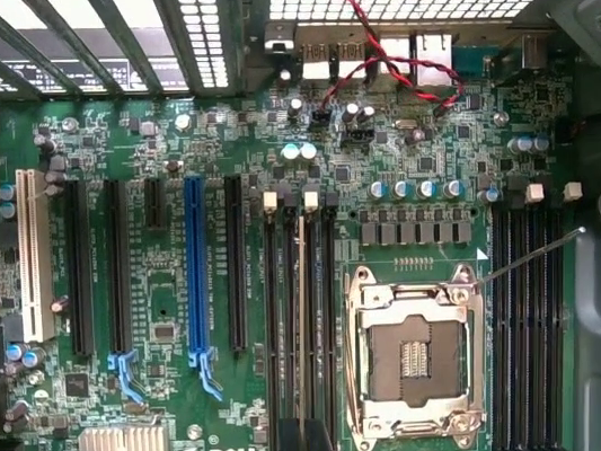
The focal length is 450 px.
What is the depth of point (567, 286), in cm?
24.5
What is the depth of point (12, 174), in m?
0.23
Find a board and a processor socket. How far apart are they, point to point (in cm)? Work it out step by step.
Board: pixel (236, 135), depth ≈ 23.5 cm
Processor socket: pixel (416, 336), depth ≈ 24.1 cm
Gap across the image ≈ 14.5 cm
Depth gap = 24.1 − 23.5 = 0.6 cm
Distance = √(gap across the image² + depth gap²) = √(14.5² + 0.6²) = 14.5 cm
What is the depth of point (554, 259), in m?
0.24
